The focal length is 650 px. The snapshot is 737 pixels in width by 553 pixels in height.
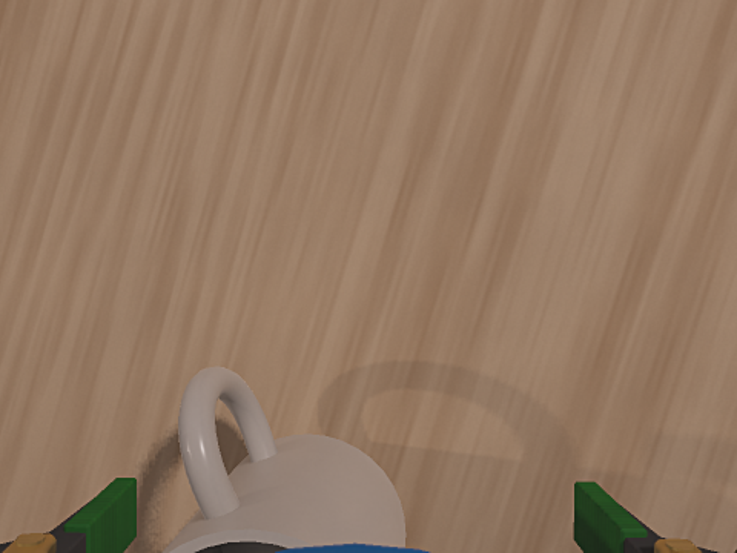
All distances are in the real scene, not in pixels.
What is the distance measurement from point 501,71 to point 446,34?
0.080ft

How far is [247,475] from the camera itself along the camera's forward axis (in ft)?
0.677

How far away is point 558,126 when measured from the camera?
23.8 cm

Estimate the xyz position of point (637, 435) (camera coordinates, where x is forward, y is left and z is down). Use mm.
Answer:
(239, -98, 58)

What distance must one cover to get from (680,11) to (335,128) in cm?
13.0

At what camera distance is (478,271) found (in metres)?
0.241

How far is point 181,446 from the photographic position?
0.174m

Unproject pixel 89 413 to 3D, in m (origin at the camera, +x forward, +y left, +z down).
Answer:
(0.253, 0.109, 0.054)

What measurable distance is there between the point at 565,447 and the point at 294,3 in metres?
0.193

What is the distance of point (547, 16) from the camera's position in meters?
0.237

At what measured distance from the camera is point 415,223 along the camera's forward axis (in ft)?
0.796

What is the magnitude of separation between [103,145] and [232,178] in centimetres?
5.2

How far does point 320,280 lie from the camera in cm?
24.6

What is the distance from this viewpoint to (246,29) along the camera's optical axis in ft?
0.805

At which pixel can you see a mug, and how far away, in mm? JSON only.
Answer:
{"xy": [275, 481], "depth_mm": 194}
